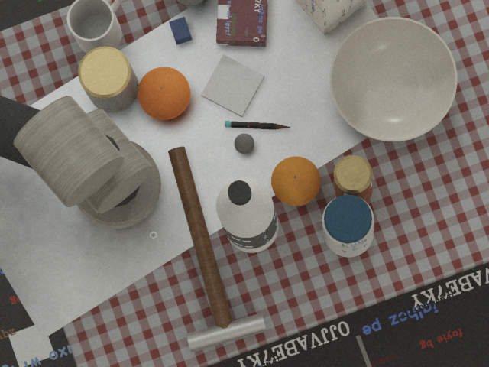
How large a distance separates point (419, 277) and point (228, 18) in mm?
459

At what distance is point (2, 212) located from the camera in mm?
2994

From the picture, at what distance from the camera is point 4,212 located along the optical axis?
2993 millimetres

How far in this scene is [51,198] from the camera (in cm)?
299.3

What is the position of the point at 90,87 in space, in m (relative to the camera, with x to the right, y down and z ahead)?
(-0.214, -0.133, 2.903)

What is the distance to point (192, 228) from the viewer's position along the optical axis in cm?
295.1

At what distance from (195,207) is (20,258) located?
263 millimetres

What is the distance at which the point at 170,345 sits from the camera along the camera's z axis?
2.949 metres

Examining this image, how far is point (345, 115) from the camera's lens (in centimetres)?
294.1

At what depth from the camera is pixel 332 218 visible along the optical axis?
2.822 metres

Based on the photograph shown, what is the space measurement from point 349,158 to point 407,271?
20.9 centimetres

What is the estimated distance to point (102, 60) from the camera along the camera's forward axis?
2909 mm

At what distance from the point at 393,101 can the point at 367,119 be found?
0.048 m

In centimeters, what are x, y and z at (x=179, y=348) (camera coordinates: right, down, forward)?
(-9.1, 23.2, 294.7)
